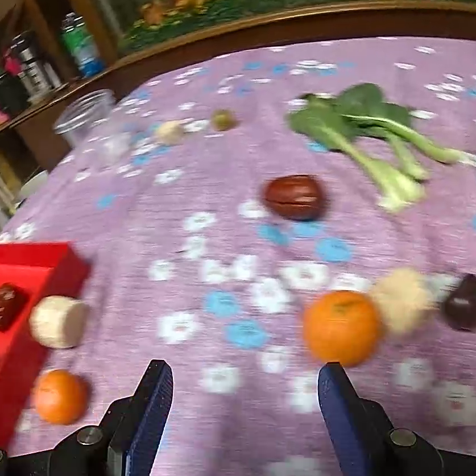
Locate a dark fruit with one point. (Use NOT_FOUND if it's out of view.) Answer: x=465, y=301
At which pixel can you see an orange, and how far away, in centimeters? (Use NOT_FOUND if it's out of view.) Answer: x=340, y=326, 15 cm
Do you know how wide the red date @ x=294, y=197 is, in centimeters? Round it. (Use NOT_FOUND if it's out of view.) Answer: 3
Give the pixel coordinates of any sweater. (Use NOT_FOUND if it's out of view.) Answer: NOT_FOUND
